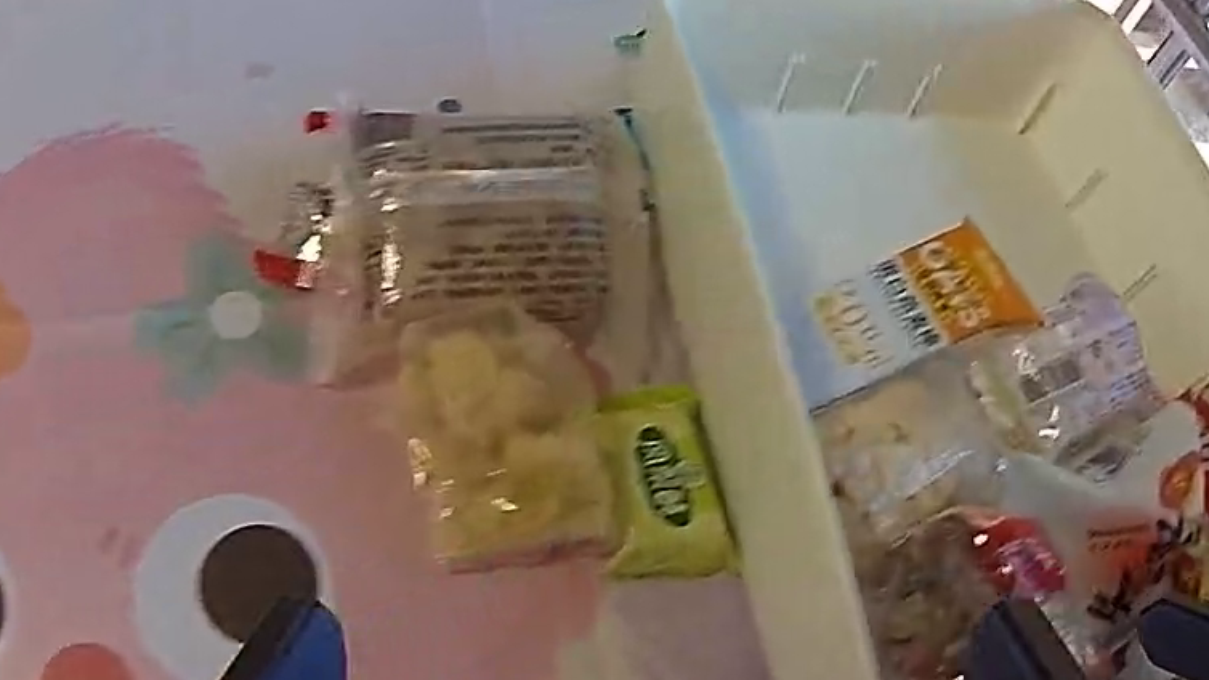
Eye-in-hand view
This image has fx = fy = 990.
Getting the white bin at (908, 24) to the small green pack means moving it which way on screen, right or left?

left

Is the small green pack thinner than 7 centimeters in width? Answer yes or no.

yes

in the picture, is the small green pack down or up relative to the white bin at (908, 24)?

down

